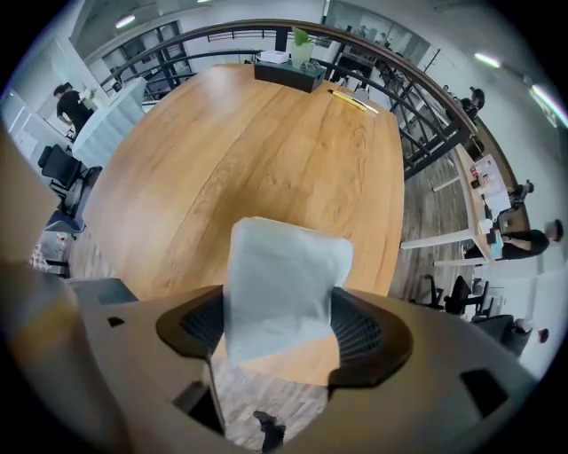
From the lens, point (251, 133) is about 305 millimeters away.
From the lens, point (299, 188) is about 278 millimeters away.
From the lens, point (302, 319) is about 78 millimeters away.
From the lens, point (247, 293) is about 74 millimeters away.
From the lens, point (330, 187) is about 282 millimeters away.
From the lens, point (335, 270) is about 86 millimeters away.
